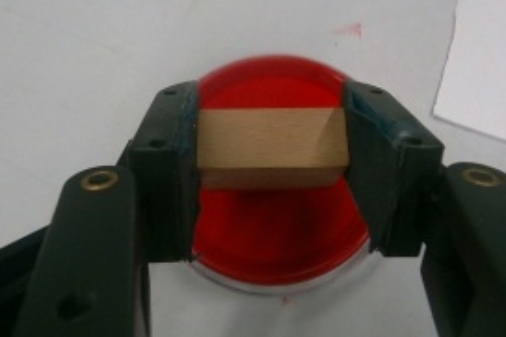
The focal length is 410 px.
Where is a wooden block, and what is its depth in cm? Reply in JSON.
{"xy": [266, 148], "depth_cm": 9.5}
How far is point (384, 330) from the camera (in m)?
0.120
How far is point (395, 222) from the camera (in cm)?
7.9
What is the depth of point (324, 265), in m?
0.114
